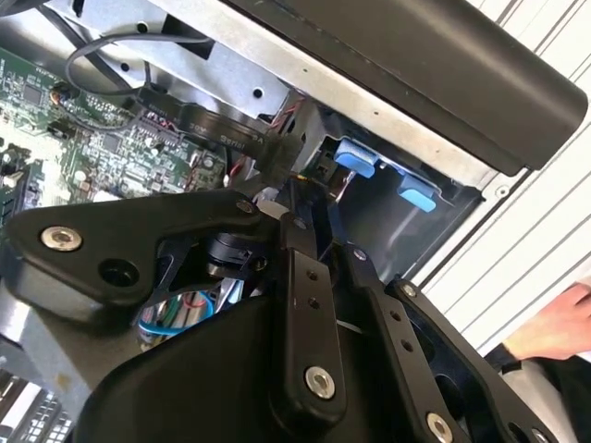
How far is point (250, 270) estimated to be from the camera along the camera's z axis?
0.11 m

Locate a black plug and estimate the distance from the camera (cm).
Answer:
[277,155], 10.0 cm

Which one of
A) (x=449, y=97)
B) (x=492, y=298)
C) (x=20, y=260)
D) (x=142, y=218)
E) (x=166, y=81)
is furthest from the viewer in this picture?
(x=492, y=298)

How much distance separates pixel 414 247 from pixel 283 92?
0.340 feet

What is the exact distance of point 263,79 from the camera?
0.18m

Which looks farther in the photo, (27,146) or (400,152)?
(27,146)

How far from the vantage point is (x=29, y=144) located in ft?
0.92

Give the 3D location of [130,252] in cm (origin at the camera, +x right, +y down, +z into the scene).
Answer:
(-3.4, 0.6, 7.5)

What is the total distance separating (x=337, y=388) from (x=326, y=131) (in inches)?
4.02

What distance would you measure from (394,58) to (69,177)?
28.0 cm

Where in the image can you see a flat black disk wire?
(208,118)

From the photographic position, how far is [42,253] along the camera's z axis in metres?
0.06

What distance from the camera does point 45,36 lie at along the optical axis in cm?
25.4

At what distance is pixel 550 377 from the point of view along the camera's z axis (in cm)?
77.1

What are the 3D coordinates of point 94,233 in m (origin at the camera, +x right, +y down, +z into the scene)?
(-0.041, 0.002, 0.074)

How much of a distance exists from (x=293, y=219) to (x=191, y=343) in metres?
0.06

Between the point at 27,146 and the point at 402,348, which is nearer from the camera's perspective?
the point at 402,348

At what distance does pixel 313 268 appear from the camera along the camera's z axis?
0.322ft

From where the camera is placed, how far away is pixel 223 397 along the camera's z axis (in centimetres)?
6.4
